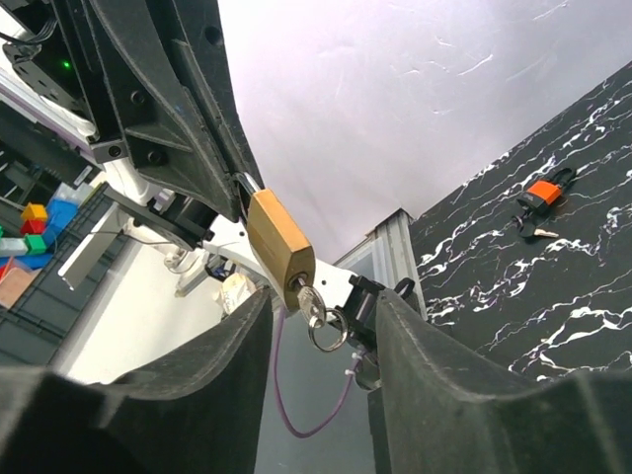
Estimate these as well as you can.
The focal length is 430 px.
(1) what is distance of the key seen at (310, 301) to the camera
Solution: 15.3cm.
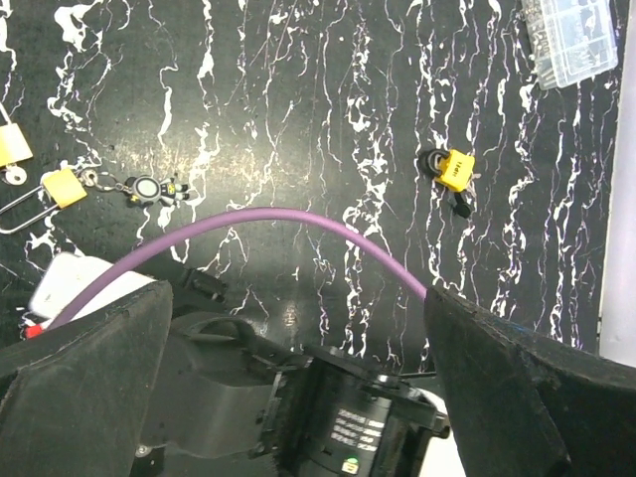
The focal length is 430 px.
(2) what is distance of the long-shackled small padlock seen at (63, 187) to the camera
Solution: 37.6cm.
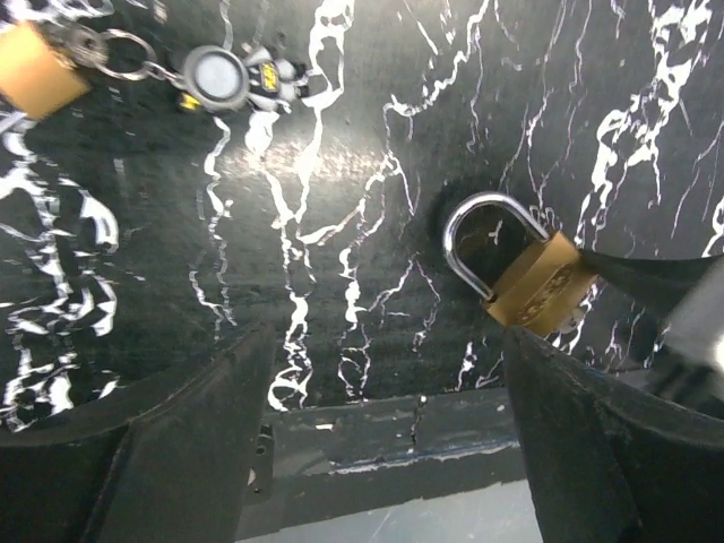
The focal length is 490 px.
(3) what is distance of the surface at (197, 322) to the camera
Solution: 28.5cm.
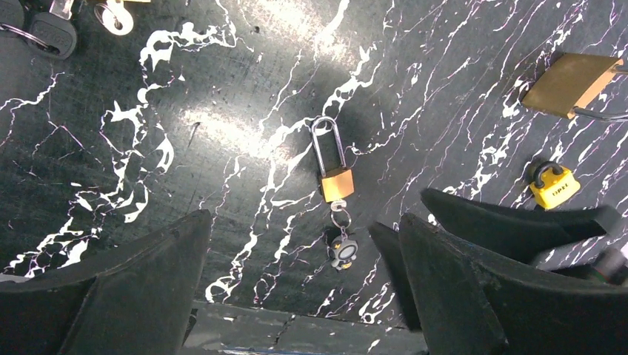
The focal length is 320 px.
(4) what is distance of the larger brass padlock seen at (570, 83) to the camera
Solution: 30.7cm.
